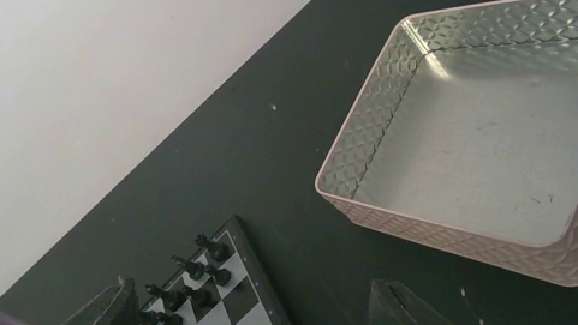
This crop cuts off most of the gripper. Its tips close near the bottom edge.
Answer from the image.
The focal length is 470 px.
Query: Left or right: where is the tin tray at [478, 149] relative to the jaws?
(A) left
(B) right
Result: (B)
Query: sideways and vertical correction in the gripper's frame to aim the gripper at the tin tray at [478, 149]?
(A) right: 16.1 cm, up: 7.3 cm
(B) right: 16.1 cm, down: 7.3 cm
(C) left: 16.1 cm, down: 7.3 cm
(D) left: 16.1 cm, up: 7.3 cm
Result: (B)
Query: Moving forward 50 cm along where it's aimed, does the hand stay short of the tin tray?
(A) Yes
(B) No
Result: (B)
